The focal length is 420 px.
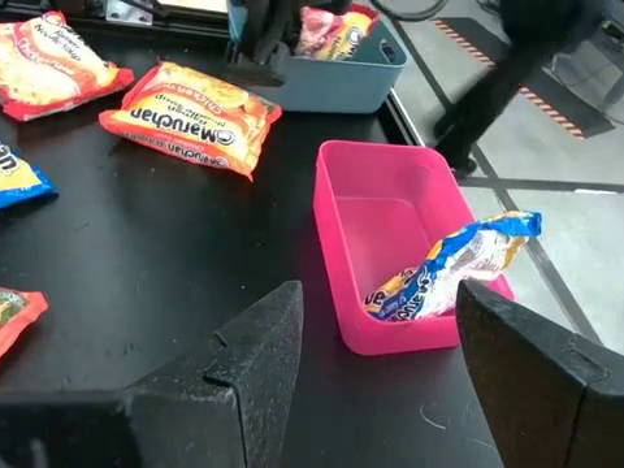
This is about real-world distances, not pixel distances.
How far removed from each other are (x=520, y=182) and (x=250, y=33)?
1.977 m

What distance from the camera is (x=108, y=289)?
0.322 m

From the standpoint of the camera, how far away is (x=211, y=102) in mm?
425

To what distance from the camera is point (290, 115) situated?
1.672 ft

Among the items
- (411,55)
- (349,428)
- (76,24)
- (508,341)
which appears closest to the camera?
(508,341)

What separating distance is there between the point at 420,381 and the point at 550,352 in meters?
0.276

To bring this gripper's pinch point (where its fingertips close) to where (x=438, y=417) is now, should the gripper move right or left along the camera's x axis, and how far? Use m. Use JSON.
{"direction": "right", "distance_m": 0.073}

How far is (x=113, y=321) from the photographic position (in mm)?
306

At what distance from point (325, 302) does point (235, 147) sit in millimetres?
169

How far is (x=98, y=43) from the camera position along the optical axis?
1.702ft

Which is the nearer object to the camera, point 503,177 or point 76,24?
point 76,24

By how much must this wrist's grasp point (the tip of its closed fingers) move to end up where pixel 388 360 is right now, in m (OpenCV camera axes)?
(0.039, 0.081, 0.219)

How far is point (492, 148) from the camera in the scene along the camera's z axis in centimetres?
215.7

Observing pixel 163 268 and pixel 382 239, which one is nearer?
pixel 163 268

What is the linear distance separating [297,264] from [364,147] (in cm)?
12.4

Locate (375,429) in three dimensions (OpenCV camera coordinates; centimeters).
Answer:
(4.4, 13.6, 29.1)

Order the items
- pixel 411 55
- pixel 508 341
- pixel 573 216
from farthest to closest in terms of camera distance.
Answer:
pixel 411 55 → pixel 573 216 → pixel 508 341

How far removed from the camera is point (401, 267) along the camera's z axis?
389 millimetres

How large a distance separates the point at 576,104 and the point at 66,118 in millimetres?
3212

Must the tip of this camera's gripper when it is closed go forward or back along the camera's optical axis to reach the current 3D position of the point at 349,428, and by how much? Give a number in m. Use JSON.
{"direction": "forward", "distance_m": 0.181}

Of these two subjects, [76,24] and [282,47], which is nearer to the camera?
[282,47]

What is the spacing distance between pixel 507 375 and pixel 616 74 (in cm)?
376.9

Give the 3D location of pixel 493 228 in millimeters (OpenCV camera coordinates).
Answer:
(116, -4, 262)

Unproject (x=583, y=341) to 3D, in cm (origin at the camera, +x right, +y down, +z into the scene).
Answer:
(4.7, 1.9, 6.9)

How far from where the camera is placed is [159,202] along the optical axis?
0.383 m

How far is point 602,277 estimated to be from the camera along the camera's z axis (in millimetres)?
1702

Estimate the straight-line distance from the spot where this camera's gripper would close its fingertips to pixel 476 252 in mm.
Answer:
168
